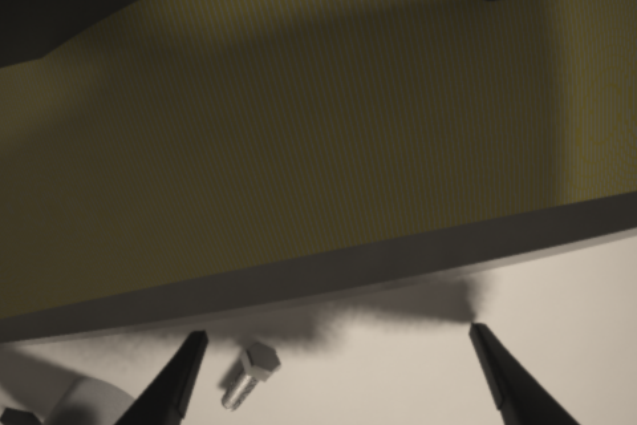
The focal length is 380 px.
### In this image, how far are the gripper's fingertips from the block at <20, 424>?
approx. 226 millimeters

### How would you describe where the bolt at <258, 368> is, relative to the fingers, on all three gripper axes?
left 27 millimeters, down 10 millimeters and back 6 millimeters

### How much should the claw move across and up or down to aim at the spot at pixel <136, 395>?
left 95 millimeters and down 51 millimeters

